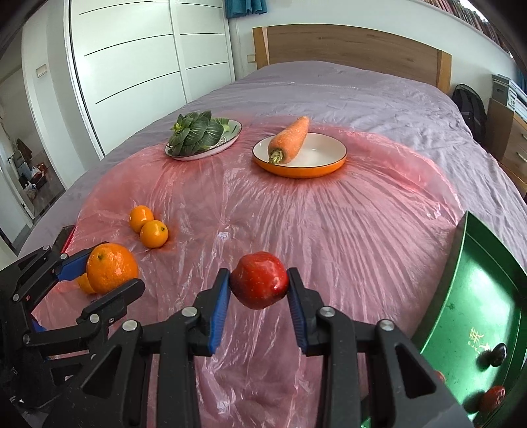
A grasp on the red apple seen at column 260, row 280 requires a jaw opening of about 0.03 m.
